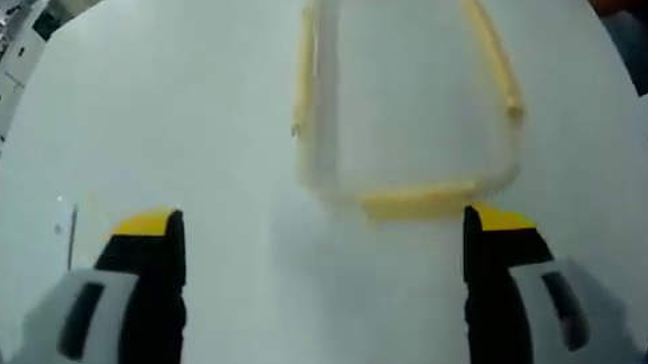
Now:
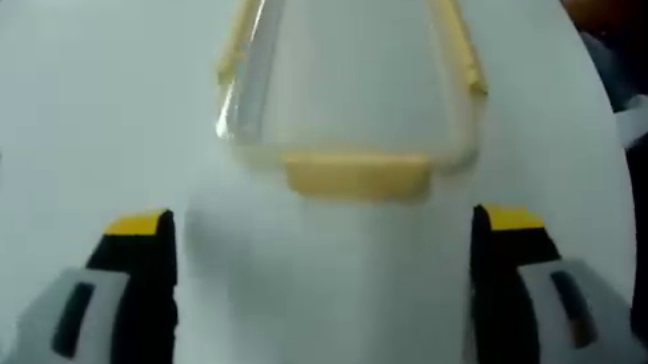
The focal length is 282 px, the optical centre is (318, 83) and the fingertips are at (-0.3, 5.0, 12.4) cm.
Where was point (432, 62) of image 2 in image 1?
[474, 90]
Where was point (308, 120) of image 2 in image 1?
[374, 159]
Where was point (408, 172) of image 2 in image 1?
[461, 195]
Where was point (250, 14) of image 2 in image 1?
[310, 62]
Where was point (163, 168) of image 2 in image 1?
[253, 217]
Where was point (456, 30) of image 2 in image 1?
[492, 57]
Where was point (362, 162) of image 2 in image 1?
[424, 193]
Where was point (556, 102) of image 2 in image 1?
[589, 106]
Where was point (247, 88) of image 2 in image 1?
[319, 137]
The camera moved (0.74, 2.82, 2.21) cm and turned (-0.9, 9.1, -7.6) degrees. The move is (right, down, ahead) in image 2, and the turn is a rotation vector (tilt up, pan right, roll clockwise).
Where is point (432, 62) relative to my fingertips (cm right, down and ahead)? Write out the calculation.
Match in image 1: (474, 90)
Lens distortion: too large to triangulate
Depth: about 16.8 cm
Right of the camera: about 7.2 cm
Down from the camera: about -1.3 cm
From the fingertips = (right, down, depth) - fingertips = (7.2, -1.3, 16.8) - (-0.3, 5.0, 12.4) = (7.5, -6.3, 4.4) cm
Would the fingertips close on that exact spot? no
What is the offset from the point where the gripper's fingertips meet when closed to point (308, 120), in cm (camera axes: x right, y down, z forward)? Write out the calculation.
Match in image 1: (374, 159)
Lens distortion: too large to triangulate
Depth: about 15.1 cm
Right of the camera = (x - centre x) * depth / focal length = (308 - 318) * 15.1 / 282 = -0.5 cm
Down from the camera = (y - centre y) * depth / focal length = (120 - 83) * 15.1 / 282 = 2.0 cm
From the fingertips = (right, down, depth) - fingertips = (-0.5, 2.0, 15.1) - (-0.3, 5.0, 12.4) = (-0.2, -3.0, 2.7) cm
Would the fingertips close on that exact spot? no
